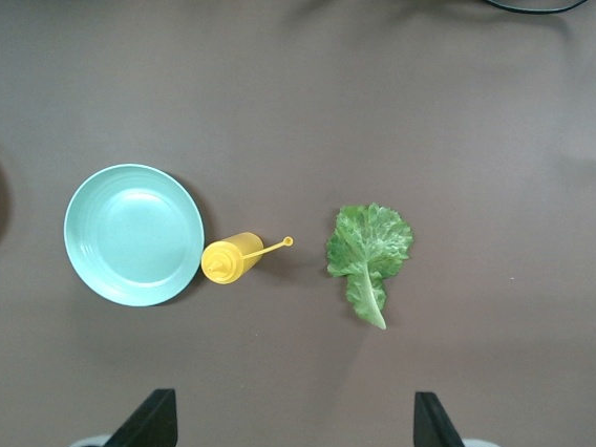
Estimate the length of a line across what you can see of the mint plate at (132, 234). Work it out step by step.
True size ≈ 19.8 cm
Edges: (116, 302), (150, 167)
Apparent size = sqrt((150 - 116)^2 + (302 - 167)^2) = 139 px
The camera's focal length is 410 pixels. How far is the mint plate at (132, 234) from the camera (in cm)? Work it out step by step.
Distance = focal length * true size / apparent size = 410 * 19.8 / 139 = 58.4 cm
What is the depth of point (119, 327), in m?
0.607
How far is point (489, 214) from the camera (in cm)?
57.2
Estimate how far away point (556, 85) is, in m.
0.549
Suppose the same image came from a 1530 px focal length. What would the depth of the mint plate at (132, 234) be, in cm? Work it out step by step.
Distance = focal length * true size / apparent size = 1530 * 19.8 / 139 = 217.9 cm
